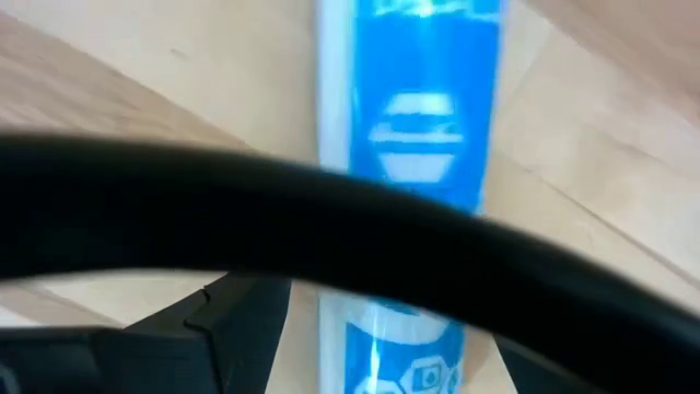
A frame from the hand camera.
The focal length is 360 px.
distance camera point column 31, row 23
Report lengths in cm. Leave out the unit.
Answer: 12.4
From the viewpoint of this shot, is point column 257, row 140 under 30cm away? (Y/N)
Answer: Y.
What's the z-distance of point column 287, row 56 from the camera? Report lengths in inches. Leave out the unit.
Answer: 4.9
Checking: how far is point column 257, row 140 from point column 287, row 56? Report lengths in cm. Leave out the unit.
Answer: 3.2
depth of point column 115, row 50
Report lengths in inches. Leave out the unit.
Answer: 4.9
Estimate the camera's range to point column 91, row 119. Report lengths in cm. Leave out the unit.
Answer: 13.1
